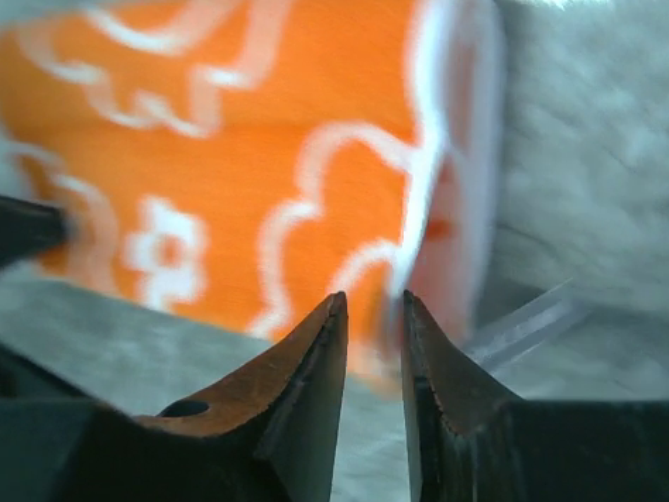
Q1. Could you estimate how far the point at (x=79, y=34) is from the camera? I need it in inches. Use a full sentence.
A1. The camera is separated from the point at (x=79, y=34) by 8.9in.

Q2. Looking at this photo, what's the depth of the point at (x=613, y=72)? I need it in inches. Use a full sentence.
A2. The z-distance from the camera to the point at (x=613, y=72) is 5.4in.

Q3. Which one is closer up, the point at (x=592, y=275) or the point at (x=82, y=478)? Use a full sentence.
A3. Depth-wise, of the point at (x=592, y=275) and the point at (x=82, y=478), the nearer is the point at (x=82, y=478).

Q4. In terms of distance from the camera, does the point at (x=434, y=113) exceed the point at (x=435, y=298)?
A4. No.

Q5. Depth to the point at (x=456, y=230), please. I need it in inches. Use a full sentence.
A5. The point at (x=456, y=230) has a depth from the camera of 6.3in.

